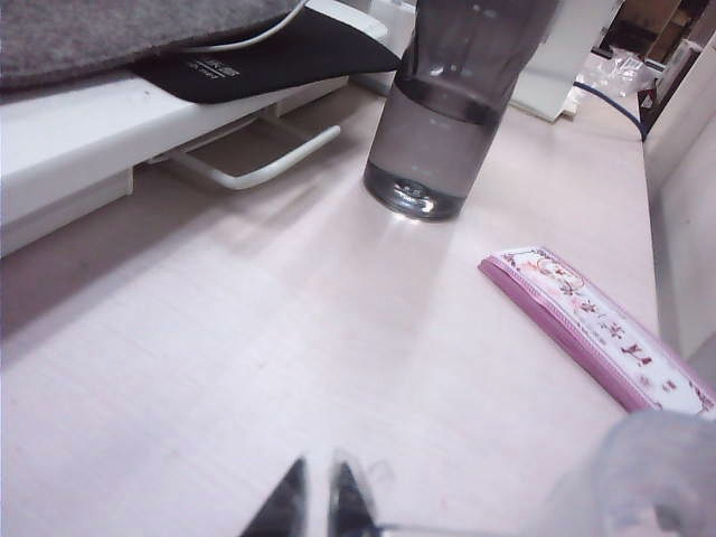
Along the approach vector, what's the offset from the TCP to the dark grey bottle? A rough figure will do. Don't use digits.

Twenty-three centimetres

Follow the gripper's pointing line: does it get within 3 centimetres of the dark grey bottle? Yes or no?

No

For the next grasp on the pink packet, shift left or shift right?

Right

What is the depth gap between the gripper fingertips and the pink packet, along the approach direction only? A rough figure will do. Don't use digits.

Fifteen centimetres

